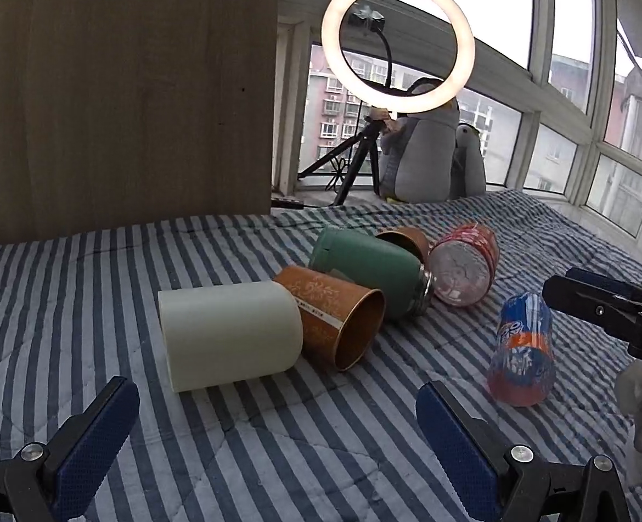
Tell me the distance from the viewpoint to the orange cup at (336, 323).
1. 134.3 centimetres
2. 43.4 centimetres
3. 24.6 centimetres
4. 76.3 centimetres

3.

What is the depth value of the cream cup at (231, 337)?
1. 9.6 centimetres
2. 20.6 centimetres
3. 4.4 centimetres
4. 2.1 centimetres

2.

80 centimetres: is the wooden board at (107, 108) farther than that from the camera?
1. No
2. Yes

1.

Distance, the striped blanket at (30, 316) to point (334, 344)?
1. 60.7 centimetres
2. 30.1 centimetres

2.

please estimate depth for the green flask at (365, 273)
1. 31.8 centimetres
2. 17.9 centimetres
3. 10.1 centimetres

1.

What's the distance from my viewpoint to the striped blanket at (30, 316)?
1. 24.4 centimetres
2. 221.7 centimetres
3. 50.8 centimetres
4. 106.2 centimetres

1.

